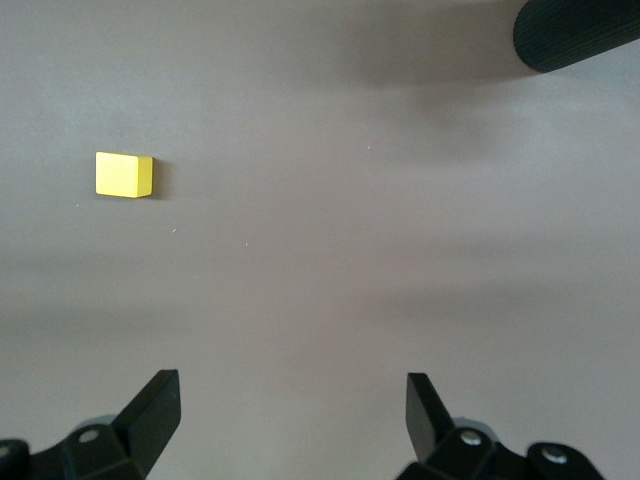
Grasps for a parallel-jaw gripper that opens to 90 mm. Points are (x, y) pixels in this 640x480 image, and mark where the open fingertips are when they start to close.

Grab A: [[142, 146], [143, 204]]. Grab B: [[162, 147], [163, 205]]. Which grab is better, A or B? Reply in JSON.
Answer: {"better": "A", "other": "misses"}

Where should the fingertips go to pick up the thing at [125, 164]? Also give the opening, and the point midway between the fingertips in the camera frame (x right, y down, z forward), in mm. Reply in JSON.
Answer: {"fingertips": [[128, 147], [128, 200]], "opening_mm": 66, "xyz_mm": [-244, -85, 484]}

